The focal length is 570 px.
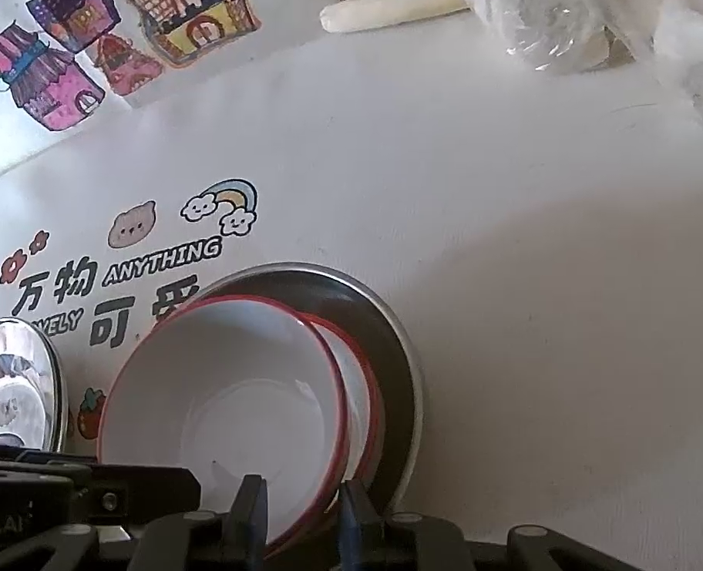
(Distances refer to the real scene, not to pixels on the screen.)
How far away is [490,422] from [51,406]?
0.21 m

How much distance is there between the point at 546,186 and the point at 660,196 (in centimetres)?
5.5

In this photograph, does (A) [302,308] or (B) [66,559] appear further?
(A) [302,308]

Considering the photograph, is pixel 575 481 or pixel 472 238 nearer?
pixel 575 481

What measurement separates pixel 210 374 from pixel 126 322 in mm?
151

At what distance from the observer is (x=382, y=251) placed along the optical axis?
0.27 m

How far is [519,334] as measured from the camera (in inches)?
8.81

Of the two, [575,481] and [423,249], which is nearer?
[575,481]

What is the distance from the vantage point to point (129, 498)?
145mm

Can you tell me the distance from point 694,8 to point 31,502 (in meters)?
0.29

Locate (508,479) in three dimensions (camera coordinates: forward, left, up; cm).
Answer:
(19.6, -5.9, -7.0)

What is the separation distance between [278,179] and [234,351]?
0.17 m

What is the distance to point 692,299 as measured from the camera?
20.3cm

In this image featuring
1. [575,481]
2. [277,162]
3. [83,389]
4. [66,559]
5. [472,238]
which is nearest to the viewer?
[66,559]

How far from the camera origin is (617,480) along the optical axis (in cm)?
18.1

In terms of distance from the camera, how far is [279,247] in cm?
29.3

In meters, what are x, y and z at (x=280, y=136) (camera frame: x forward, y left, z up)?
(0.341, 0.042, 0.093)

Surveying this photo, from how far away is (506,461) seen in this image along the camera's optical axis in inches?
7.86

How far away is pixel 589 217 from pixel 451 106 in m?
0.11

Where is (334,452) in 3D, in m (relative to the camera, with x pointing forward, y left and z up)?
(0.135, 0.004, -0.041)

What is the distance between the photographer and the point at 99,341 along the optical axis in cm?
30.8

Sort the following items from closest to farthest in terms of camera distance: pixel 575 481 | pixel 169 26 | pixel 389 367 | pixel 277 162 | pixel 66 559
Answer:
1. pixel 66 559
2. pixel 389 367
3. pixel 575 481
4. pixel 277 162
5. pixel 169 26

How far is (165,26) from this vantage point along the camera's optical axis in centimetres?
36.9
